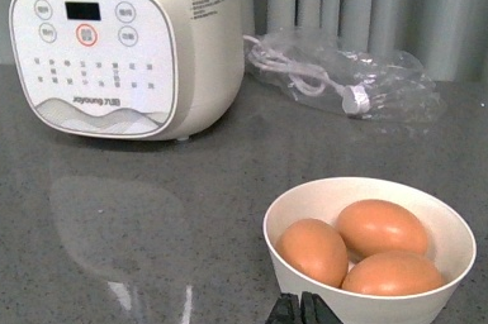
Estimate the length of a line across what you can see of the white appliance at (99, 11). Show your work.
Real span ≈ 20.1 cm
Edge pixels: (11, 15), (239, 5)
Apparent span = √((239 - 11)² + (15 - 5)²) = 228 px
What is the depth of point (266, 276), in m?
0.326
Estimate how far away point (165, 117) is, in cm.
44.3
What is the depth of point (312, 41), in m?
0.612
